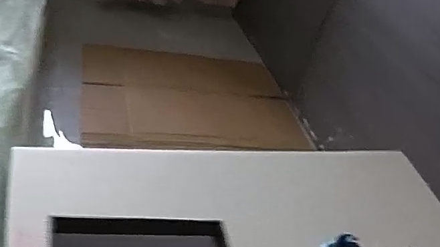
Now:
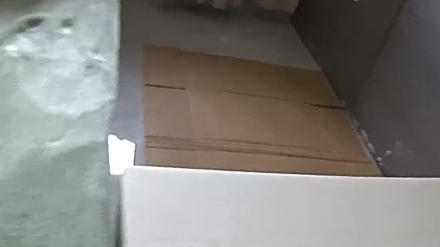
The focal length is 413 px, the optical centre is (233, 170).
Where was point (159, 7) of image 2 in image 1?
[101, 7]
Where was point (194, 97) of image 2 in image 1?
[131, 93]
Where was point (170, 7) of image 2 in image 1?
[112, 6]
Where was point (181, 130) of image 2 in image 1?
[117, 126]
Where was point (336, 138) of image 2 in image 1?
[277, 128]
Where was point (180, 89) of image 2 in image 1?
[117, 86]
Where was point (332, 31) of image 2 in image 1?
[273, 21]
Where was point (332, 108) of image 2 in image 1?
[274, 98]
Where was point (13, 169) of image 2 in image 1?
out of view
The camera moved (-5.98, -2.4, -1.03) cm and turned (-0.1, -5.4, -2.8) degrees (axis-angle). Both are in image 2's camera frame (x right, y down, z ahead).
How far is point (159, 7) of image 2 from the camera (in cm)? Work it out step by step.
Same point in image 1: (101, 7)
Lens distortion: too large to triangulate
Depth: about 158.8 cm
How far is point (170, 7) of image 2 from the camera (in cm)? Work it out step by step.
Same point in image 1: (112, 6)
Lens distortion: too large to triangulate
Depth: about 161.9 cm
